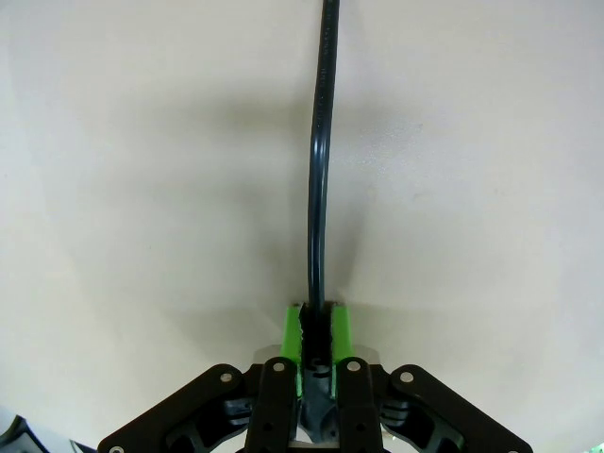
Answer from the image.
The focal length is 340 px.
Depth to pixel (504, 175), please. 13 cm.
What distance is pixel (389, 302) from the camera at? 15 cm.
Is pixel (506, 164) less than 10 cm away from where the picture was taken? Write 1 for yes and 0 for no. 0
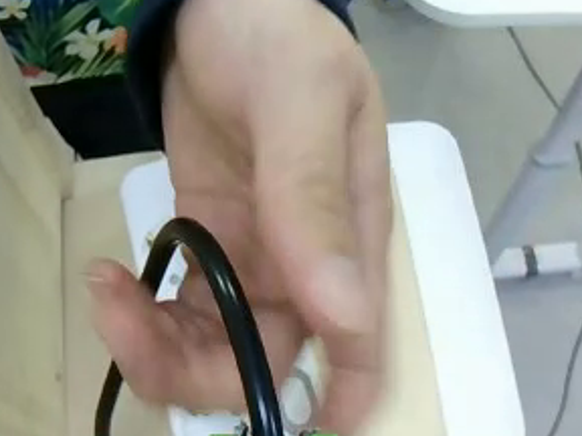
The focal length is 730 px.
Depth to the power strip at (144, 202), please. 35 cm.
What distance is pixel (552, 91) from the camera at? 162 cm.
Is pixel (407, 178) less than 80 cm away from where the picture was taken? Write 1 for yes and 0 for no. 1
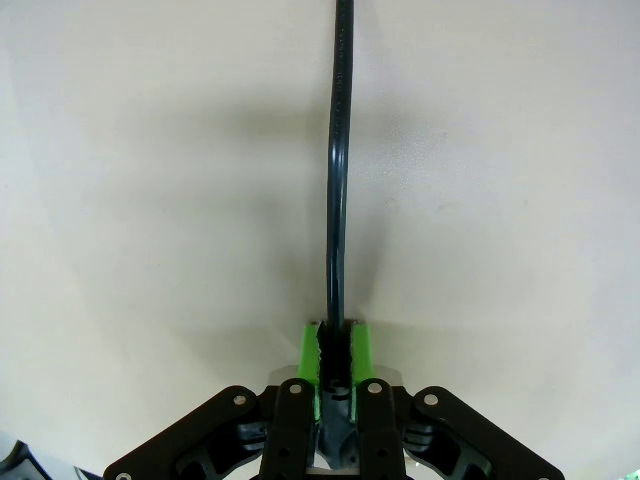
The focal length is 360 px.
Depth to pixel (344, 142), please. 13 cm.
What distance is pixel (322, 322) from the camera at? 15 cm.
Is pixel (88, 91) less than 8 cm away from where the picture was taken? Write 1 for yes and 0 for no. 0
